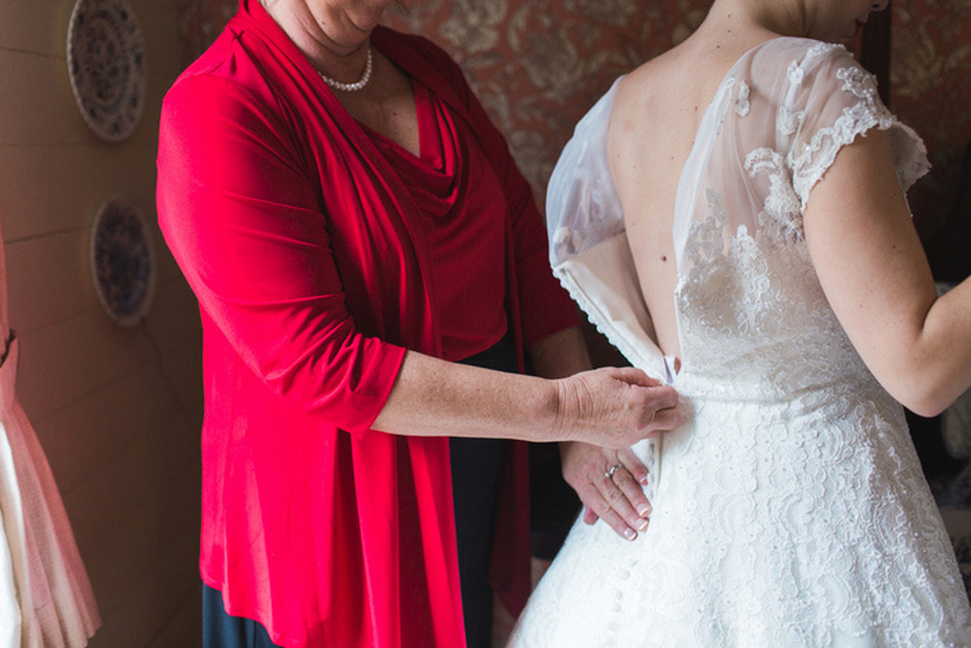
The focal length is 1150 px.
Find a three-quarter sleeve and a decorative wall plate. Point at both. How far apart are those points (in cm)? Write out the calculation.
Three-quarter sleeve: at (264, 253), depth ≈ 127.6 cm
Decorative wall plate: at (122, 261), depth ≈ 196.2 cm
Gap in the image plane ≈ 37.4 cm
Depth gap = 196.2 − 127.6 = 68.6 cm
Total distance = √(gap in the image plane² + depth gap²) = √(37.4² + 68.6²) = 78.1 cm
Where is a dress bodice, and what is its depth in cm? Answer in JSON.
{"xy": [733, 224], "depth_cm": 122.8}
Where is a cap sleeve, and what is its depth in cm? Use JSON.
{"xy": [583, 189], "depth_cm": 149.2}
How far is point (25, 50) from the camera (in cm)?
169.9
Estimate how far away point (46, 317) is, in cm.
172.7
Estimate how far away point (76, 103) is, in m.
1.831
